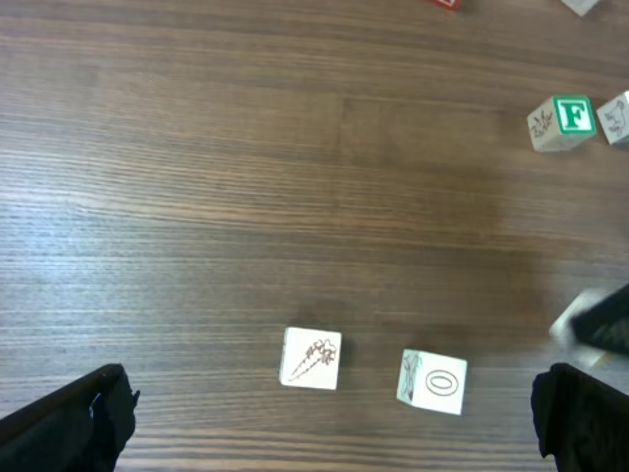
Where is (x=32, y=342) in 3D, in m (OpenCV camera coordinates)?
(-0.155, 0.059, 0.241)

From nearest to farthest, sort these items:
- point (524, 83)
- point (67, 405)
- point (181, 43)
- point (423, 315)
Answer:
1. point (67, 405)
2. point (423, 315)
3. point (181, 43)
4. point (524, 83)

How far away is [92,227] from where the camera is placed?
25.9cm

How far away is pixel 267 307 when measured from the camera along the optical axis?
260 millimetres

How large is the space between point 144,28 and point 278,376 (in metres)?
0.245

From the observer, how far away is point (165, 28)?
29.4cm

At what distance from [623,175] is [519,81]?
0.352 feet

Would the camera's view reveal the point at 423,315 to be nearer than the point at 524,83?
Yes

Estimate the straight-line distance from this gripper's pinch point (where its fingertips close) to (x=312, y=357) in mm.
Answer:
135

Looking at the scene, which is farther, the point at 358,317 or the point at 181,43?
the point at 181,43

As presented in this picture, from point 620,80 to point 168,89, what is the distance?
351 mm

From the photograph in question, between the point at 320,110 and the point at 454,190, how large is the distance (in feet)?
0.354

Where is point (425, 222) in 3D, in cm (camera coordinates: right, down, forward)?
(7.5, -0.9, 28.3)

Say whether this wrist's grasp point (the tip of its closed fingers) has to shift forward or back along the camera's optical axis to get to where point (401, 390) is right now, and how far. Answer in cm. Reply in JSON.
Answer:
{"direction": "forward", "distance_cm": 15.4}

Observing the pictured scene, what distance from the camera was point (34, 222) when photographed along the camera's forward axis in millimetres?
256

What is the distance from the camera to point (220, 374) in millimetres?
248

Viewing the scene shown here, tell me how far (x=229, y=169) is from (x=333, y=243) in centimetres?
8.1

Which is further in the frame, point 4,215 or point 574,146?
point 574,146

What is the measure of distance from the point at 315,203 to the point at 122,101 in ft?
0.457

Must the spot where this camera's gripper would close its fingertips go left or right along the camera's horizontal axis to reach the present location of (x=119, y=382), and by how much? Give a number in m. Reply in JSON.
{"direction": "left", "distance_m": 0.046}

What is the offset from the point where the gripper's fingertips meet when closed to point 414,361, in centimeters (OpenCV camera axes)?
(5.2, 3.7, 14.2)

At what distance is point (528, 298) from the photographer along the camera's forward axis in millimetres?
280

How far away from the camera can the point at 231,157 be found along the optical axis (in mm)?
278

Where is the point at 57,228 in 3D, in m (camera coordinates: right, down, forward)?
(-0.150, -0.004, 0.256)

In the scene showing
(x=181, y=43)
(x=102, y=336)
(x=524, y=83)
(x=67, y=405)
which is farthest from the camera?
(x=524, y=83)

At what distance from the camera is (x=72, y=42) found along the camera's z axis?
0.284 metres

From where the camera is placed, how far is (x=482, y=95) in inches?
12.26
